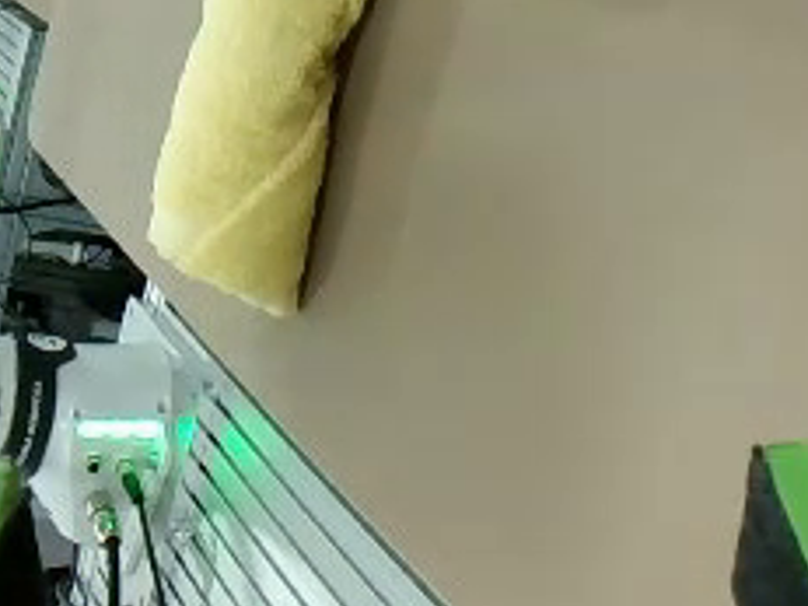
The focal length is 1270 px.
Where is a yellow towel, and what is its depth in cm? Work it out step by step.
Pixel: (274, 78)
Edge pixels: (190, 54), (336, 91)
Size in the image = √((336 - 190)² + (91 - 54)²) = 151 px
Physical size ≈ 7.2 cm
Depth = focal length × physical size / size in the image = 1270 × 7.2 / 151 = 60.6 cm
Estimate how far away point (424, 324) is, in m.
0.521
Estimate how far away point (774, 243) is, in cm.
36.8
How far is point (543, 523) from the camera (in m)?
0.434
